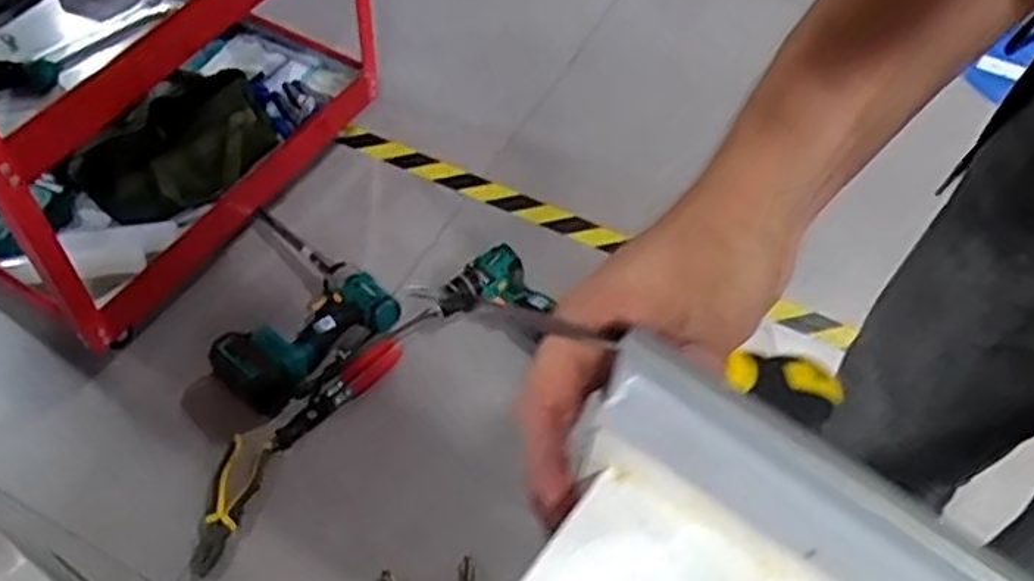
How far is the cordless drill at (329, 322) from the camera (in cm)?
128.8
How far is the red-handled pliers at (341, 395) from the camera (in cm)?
124.3
